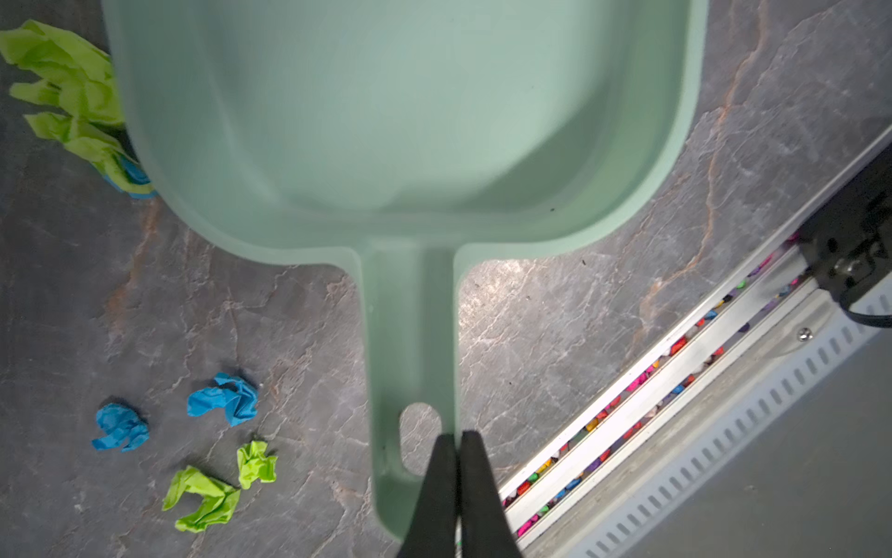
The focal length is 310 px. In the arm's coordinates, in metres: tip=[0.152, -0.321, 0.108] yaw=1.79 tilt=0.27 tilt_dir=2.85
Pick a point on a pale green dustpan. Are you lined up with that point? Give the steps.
Pale green dustpan: pixel (397, 140)
Going straight down, the gripper lands at: (425, 325)
Gap right in the image ~ -0.012 m
Gap up in the image ~ 0.088 m
Image right, in the arm's axes = (cos(yaw), sin(yaw)) = (cos(1.79), sin(1.79)) = (-0.217, 0.976)
Image up, in the arm's axes = (-sin(yaw), cos(yaw)) = (-0.976, -0.217)
Move = gap right * image right + gap up * image up = -0.012 * (-0.217, 0.976) + 0.088 * (-0.976, -0.217) = (-0.083, -0.031) m
Target = tip + move = (0.152, -0.321) + (-0.083, -0.031) = (0.069, -0.352) m
Length of the move = sqrt((-0.083)**2 + (-0.031)**2) = 0.089 m
Lined up (within 0.02 m)? 0.089 >= 0.02, so no
